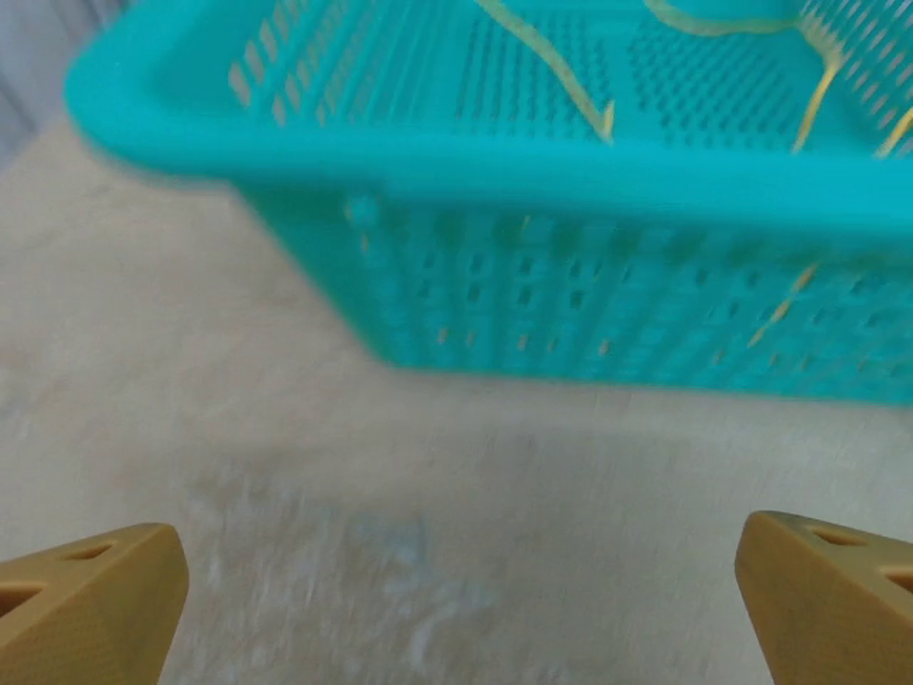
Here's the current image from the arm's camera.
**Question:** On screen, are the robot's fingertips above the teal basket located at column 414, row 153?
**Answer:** no

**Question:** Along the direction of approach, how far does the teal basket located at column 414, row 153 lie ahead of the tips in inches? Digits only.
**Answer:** 0.4

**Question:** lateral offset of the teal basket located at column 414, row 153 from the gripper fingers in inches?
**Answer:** 0.2 left

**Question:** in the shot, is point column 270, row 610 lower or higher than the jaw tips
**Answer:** lower

